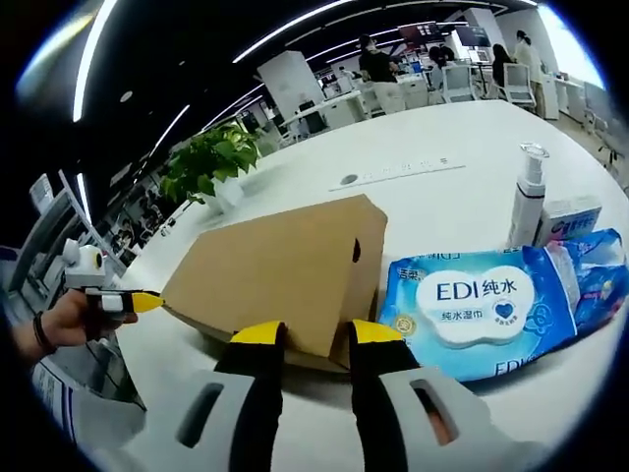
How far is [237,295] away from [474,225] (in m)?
0.278

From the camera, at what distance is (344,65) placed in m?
4.627

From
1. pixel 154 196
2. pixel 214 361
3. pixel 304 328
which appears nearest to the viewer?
pixel 304 328

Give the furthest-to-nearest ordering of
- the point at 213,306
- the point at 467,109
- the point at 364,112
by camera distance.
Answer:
the point at 364,112, the point at 467,109, the point at 213,306

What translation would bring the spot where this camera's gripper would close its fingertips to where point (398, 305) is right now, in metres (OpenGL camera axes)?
(0.054, -0.002, -0.019)

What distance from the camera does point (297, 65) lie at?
3.947 m

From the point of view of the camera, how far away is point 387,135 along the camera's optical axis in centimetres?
56.1

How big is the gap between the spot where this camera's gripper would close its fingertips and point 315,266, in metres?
0.037

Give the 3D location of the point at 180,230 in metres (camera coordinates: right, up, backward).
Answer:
(-0.655, 0.010, -0.853)

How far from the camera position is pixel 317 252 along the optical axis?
153 millimetres

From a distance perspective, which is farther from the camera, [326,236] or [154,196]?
[154,196]

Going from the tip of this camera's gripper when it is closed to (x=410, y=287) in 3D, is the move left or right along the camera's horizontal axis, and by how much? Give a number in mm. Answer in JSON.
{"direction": "right", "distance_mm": 68}

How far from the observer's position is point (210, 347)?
245 millimetres

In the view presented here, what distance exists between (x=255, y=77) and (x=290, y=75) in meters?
1.216

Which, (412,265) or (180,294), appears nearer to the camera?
(412,265)

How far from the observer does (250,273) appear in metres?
0.170

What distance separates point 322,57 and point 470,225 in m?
6.727

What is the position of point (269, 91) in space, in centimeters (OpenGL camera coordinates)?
(-120.6, 372.3, -447.9)

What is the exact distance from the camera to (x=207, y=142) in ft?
1.775

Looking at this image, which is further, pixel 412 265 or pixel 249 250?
pixel 249 250

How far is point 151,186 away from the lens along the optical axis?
14.570 ft

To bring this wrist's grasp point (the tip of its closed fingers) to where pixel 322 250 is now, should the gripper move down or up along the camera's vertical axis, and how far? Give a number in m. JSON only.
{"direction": "up", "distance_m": 0.042}

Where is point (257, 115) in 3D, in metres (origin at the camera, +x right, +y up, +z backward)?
(-1.670, 3.409, -5.188)

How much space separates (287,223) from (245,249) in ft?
0.169

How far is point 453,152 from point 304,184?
14.71 inches

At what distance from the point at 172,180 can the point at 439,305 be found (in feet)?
2.386

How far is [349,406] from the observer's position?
0.431 ft
